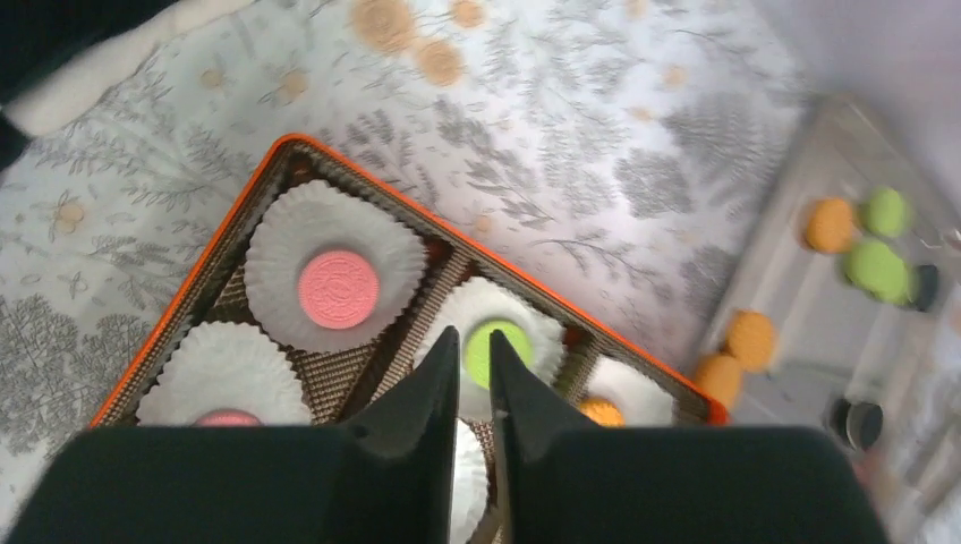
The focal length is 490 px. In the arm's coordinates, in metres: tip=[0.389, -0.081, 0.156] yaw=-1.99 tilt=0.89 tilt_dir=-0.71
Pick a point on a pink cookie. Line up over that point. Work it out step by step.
Pink cookie: pixel (338, 286)
Spot straight below the gripper: (397, 301)
Gap right in the picture ≈ -0.034 m
Gap up in the picture ≈ 0.010 m
Picture right, in the arm's axes = (cos(yaw), sin(yaw)) = (cos(-1.99), sin(-1.99)) = (-0.407, -0.913)
Picture up, in the arm's axes = (-sin(yaw), cos(yaw)) = (0.913, -0.407)
Move = gap right × picture right + gap up × picture up = -0.034 × (-0.407, -0.913) + 0.010 × (0.913, -0.407) = (0.023, 0.027) m
Goal = tip + move = (0.389, -0.081) + (0.023, 0.027) = (0.412, -0.054) m
Distance to move = √(0.023² + 0.027²) = 0.035 m
Lined up to begin with (within 0.02 m)? 0.035 ≥ 0.02, so no
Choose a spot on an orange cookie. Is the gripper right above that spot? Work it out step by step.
Orange cookie: pixel (751, 334)
Spot straight below the gripper: (397, 301)
Gap right in the picture ≈ 0.281 m
Gap up in the picture ≈ -0.034 m
Picture right, in the arm's axes = (cos(yaw), sin(yaw)) = (cos(-1.99), sin(-1.99)) = (-0.407, -0.913)
Picture up, in the arm's axes = (-sin(yaw), cos(yaw)) = (0.913, -0.407)
Move = gap right × picture right + gap up × picture up = 0.281 × (-0.407, -0.913) + (-0.034) × (0.913, -0.407) = (-0.145, -0.243) m
Goal = tip + move = (0.389, -0.081) + (-0.145, -0.243) = (0.244, -0.324) m
Distance to move = √((-0.145)² + (-0.243)²) = 0.283 m
Lined up (within 0.02 m)? 0.283 ≥ 0.02, so no
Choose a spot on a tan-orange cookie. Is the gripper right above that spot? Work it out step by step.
Tan-orange cookie: pixel (828, 232)
Spot straight below the gripper: (397, 301)
Gap right in the picture ≈ 0.375 m
Gap up in the picture ≈ 0.049 m
Picture right, in the arm's axes = (cos(yaw), sin(yaw)) = (cos(-1.99), sin(-1.99)) = (-0.407, -0.913)
Picture up, in the arm's axes = (-sin(yaw), cos(yaw)) = (0.913, -0.407)
Move = gap right × picture right + gap up × picture up = 0.375 × (-0.407, -0.913) + 0.049 × (0.913, -0.407) = (-0.108, -0.362) m
Goal = tip + move = (0.389, -0.081) + (-0.108, -0.362) = (0.281, -0.443) m
Distance to move = √((-0.108)² + (-0.362)²) = 0.378 m
Lined up (within 0.02 m)? 0.378 ≥ 0.02, so no
